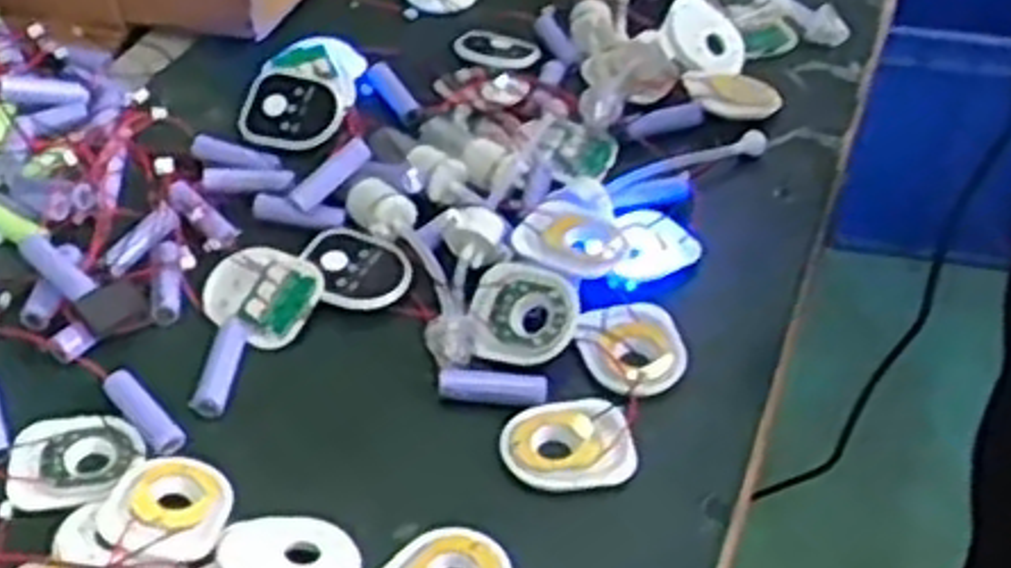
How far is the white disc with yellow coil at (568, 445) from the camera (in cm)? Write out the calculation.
Opposite edges: (499, 455), (633, 439)
True span ≈ 6.1 cm
Apparent span = √((633 − 499)² + (455 − 439)²) = 135 px
Focal length ≈ 1290 px
Depth = focal length × true span ÷ apparent span = 1290 × 6.1 ÷ 135 = 58.3 cm
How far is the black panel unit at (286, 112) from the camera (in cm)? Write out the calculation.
Opposite edges: (239, 112), (347, 112)
True span ≈ 6.4 cm
Apparent span = 347 − 239 = 108 px
Depth = focal length × true span ÷ apparent span = 1290 × 6.4 ÷ 108 = 76.4 cm
